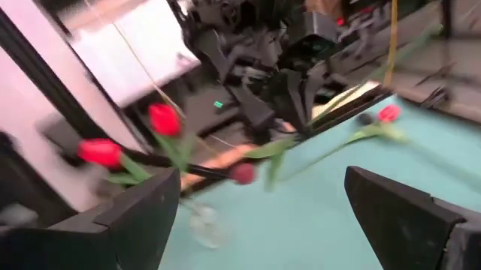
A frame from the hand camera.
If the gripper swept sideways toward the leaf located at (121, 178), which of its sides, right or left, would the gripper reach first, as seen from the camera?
right
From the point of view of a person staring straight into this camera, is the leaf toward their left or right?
right
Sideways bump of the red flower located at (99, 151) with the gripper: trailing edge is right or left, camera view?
right
